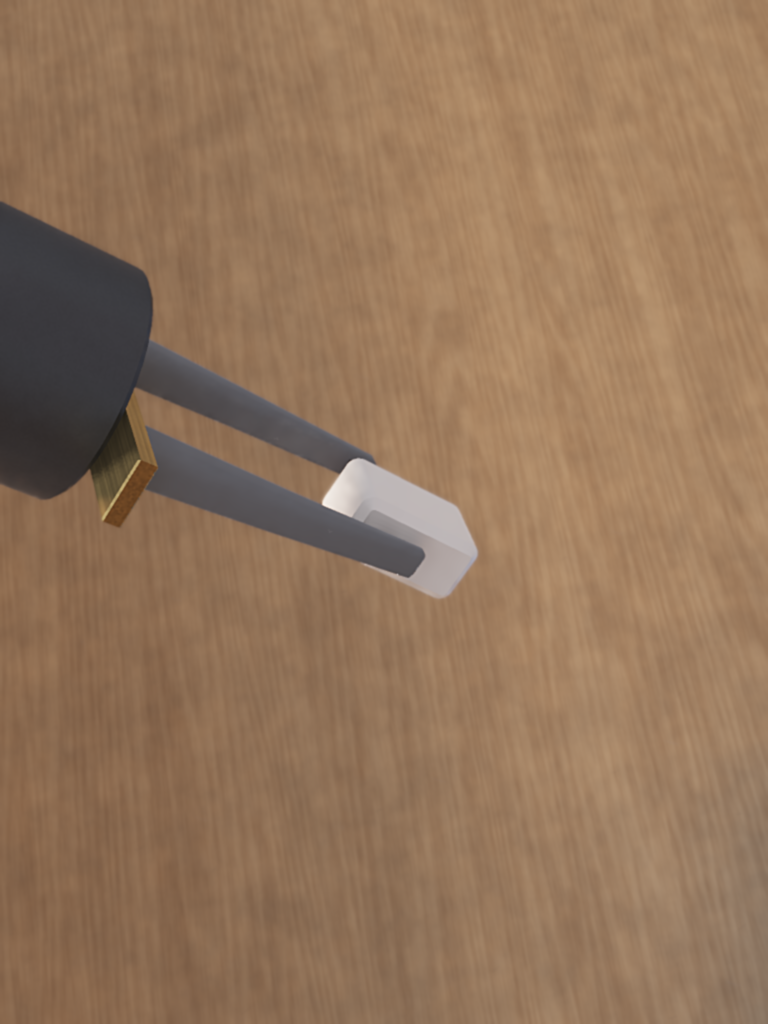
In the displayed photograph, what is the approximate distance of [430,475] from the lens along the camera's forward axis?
6.240ft

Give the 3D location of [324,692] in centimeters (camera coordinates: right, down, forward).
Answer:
(-6.9, 21.0, 177.5)

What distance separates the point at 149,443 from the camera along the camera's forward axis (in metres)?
0.407

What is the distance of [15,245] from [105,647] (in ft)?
4.720

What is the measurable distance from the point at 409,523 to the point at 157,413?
1.505 m

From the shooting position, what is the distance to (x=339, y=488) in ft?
1.611

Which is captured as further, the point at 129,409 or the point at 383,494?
the point at 383,494

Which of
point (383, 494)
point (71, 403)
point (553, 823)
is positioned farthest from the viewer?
point (553, 823)

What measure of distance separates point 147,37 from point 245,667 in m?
0.996

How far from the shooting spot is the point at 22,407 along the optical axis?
40.3 cm

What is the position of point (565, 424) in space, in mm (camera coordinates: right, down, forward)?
(229, -111, 1933)

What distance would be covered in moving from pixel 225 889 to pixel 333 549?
1.291 m

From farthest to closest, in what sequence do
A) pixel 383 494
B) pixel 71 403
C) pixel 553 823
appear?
pixel 553 823 > pixel 383 494 > pixel 71 403

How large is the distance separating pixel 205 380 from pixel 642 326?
157.5 centimetres

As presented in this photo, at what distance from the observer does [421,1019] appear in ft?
5.285

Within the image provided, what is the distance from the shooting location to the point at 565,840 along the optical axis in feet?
5.561

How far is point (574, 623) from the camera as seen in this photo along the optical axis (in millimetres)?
1811

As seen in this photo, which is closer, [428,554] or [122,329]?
[122,329]

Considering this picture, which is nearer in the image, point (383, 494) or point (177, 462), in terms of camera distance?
point (177, 462)

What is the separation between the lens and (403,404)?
1948 millimetres

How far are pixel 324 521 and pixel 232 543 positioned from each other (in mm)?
1423

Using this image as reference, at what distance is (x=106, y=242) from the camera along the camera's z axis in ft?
6.780

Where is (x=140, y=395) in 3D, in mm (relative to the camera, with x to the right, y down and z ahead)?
(-312, -149, 1958)
